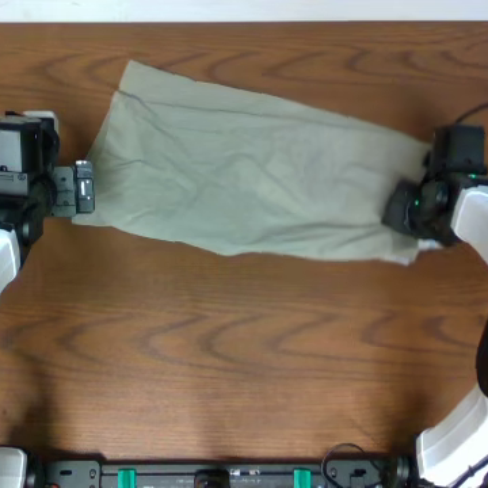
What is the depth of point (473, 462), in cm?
60.8
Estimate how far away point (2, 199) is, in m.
0.615
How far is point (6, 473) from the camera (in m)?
0.641
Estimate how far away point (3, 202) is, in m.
0.610
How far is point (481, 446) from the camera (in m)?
0.581
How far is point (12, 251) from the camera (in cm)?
58.1
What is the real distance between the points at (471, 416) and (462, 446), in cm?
3.6
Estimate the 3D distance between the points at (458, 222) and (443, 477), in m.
0.269
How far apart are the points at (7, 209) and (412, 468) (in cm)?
52.5
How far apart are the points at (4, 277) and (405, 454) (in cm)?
50.2
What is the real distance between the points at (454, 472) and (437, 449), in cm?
2.7
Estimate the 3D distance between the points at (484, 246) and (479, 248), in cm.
1.3
